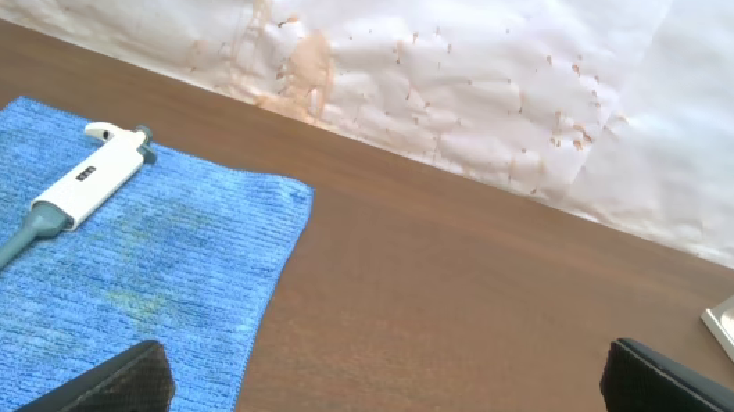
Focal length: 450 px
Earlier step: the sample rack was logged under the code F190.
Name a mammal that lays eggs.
The platypus is a mammal that lays eggs.
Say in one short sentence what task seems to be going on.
The gripper seems to be about to pick up the pipette or has just put it down, though the photo alone doesn't make this certain.
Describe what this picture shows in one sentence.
A white and grey-green pipette lies on a blue cloth on a brown table, with a stained white sheet behind it and two dark gripper fingers at the bottom edge.
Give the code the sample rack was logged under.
F190
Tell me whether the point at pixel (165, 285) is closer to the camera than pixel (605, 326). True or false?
True.
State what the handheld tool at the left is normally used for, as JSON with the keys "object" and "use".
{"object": "pipette", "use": "measuring and transferring small volumes of liquid"}
